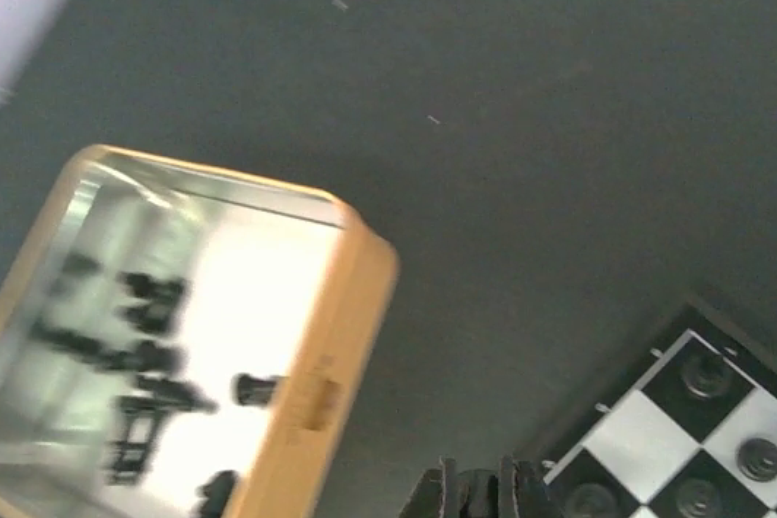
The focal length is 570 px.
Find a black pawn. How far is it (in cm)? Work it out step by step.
Pixel: (760, 457)
Endpoints: (759, 438), (759, 482)
Apparent size = 482 - 438 = 44 px
True size ≈ 1.6 cm
Depth = focal length × true size / apparent size = 570 × 1.6 / 44 = 20.7 cm
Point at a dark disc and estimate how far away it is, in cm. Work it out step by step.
Pixel: (697, 496)
Endpoints: (676, 500), (720, 500)
Apparent size = 720 - 676 = 44 px
True size ≈ 1.5 cm
Depth = focal length × true size / apparent size = 570 × 1.5 / 44 = 19.4 cm
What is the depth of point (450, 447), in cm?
26.3
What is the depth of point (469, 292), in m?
0.283
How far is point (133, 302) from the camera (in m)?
0.338
